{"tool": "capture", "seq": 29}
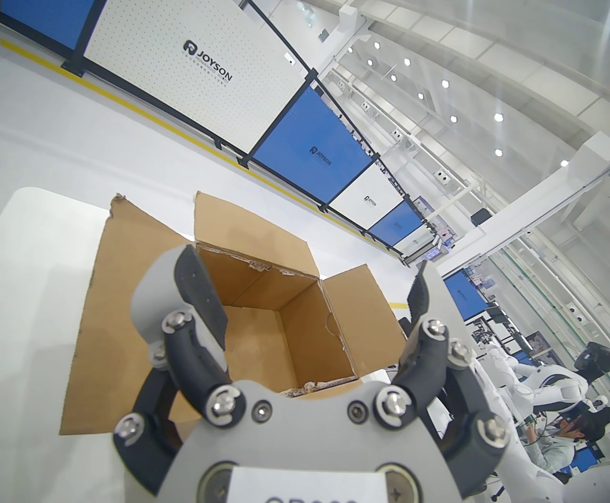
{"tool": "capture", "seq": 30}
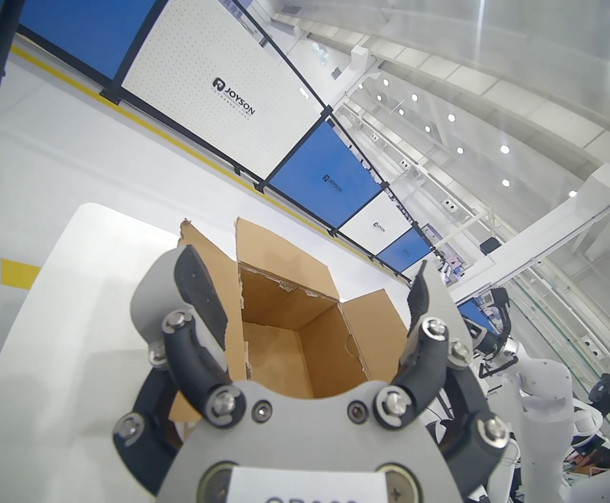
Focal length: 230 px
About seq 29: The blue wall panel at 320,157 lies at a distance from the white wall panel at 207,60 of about 1.5 m.
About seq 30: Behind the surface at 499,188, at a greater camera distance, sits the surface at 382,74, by 0.8 m.
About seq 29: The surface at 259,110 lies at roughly 2.1 m from the camera.
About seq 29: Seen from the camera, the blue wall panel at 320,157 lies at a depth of 2.8 m.
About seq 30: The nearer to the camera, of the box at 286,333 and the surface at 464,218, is the box at 286,333.
